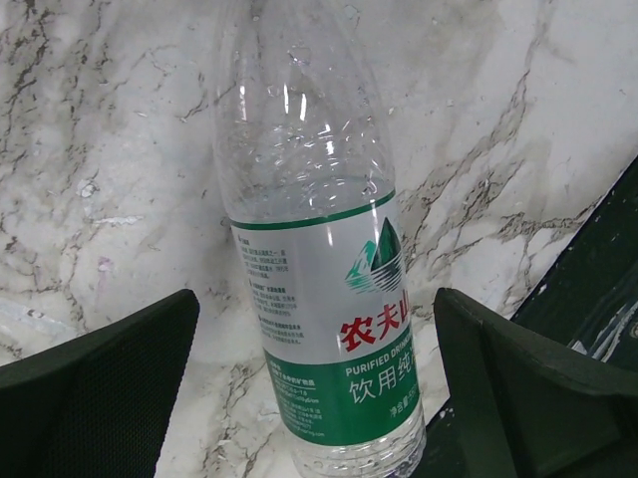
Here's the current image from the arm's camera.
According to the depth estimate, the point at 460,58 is 19.1 centimetres from the camera.
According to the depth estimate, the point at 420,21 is 18.4 centimetres from the camera.
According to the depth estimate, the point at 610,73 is 20.6 centimetres from the camera.
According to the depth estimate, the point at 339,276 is 14.2 centimetres from the camera.
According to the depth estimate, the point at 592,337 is 24.8 centimetres from the camera.
